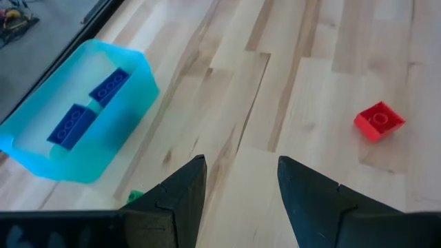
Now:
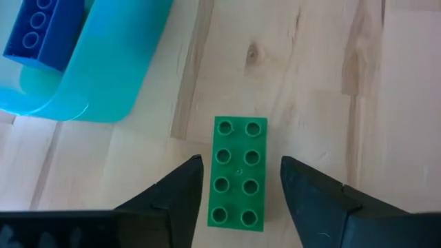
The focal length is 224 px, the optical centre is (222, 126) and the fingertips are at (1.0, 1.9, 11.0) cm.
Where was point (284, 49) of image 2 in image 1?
[184, 157]
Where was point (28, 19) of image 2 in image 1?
[64, 123]
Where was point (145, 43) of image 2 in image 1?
[113, 145]
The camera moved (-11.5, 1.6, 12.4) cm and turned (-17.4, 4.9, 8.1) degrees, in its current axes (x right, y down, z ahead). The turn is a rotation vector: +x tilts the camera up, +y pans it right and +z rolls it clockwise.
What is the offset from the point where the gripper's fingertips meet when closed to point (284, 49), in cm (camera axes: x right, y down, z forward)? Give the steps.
Match in image 1: (184, 157)
Lens distortion: small
Corrected for the turn = (184, 157) rotated by (17.4, -4.9, -8.1) degrees = (164, 95)
Shift in x = 164 − 284 = -120 px
Pixels from centre = 164 − 222 = -58 px
Depth = (focal length × move right − pixels from centre × move ahead) ÷ shift = (224 × (-11.5) − (-58) × 12.4) ÷ (-120) = (-2576 − (-719.2)) ÷ (-120) = -1856.8 ÷ (-120) = 15.5 cm
Right of the camera = (x − centre x) × depth ÷ focal length = (284 − 222) × 15.5 ÷ 224 = 4.3 cm
Down from the camera = (y − centre y) × depth ÷ focal length = (49 − 126) × 15.5 ÷ 224 = -5.3 cm
Offset = (right, down, depth) − fingertips = (4.3, -5.3, 15.5) − (1.0, 1.9, 11.0) = (3.3, -7.2, 4.5) cm
Between the fingers? no
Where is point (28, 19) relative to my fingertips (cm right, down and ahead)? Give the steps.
Match in image 1: (64, 123)
Lens distortion: small
Corrected for the turn = (64, 123) rotated by (17.4, -4.9, -8.1) degrees = (23, 77)
Shift in y = 77 − 19 = 58 px
Pixels from centre = 77 − 126 = -49 px
Depth = (focal length × move down − pixels from centre × move ahead) ÷ shift = (224 × 1.6 − (-49) × 12.4) ÷ 58 = (358.4 − (-607.6)) ÷ 58 = 966 ÷ 58 = 16.7 cm
Right of the camera = (x − centre x) × depth ÷ focal length = (28 − 222) × 16.7 ÷ 224 = -14.5 cm
Down from the camera = (y − centre y) × depth ÷ focal length = (19 − 126) × 16.7 ÷ 224 = -8.0 cm
Offset = (right, down, depth) − fingertips = (-14.5, -8.0, 16.7) − (1.0, 1.9, 11.0) = (-15.5, -9.9, 5.7) cm
Between the fingers? no
